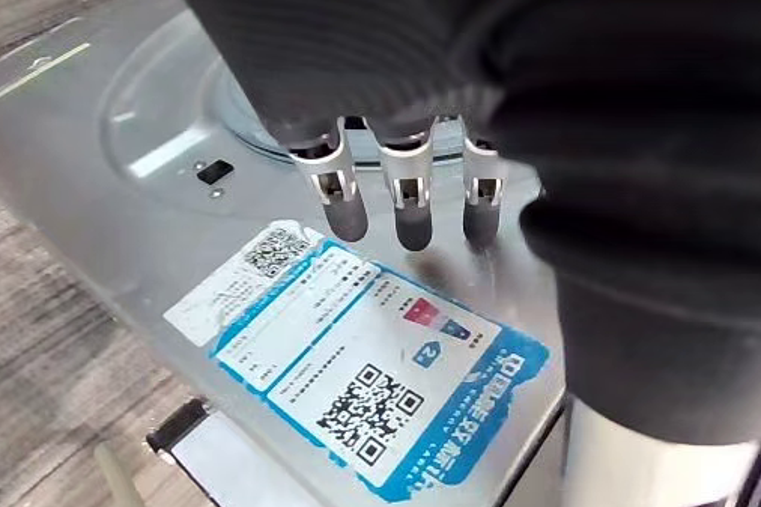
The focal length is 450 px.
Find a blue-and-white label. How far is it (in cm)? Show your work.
Location: (385, 372)
Edges: (317, 444), (425, 288)
Size in the image = √((425 - 317)² + (444 - 288)²) = 190 px
Actual size ≈ 6.0 cm
Distance from the camera = focal length · actual size / size in the image = 450 · 6.0 / 190 = 14.2 cm
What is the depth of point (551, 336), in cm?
13.3
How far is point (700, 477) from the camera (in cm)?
6.3
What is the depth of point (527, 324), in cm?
13.8
